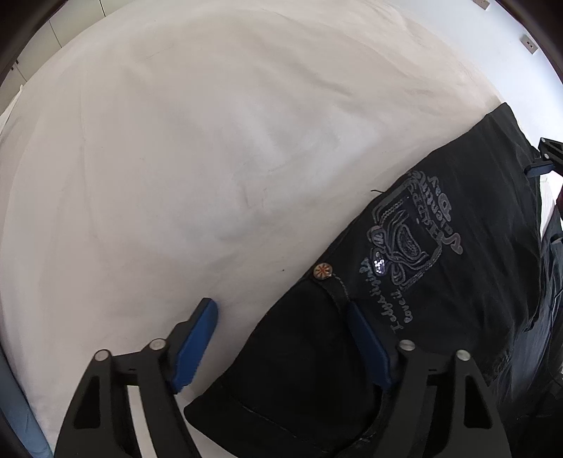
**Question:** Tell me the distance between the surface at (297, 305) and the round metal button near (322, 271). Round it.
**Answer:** 1 inch.

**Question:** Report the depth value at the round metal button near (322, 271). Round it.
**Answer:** 5 inches.

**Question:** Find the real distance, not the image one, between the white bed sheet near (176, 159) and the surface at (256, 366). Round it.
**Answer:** 6 inches.

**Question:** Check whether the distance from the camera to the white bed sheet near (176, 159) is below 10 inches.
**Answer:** Yes.

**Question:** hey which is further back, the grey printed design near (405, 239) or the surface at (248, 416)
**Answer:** The grey printed design near (405, 239).

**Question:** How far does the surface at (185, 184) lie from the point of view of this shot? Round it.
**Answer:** 5 inches.

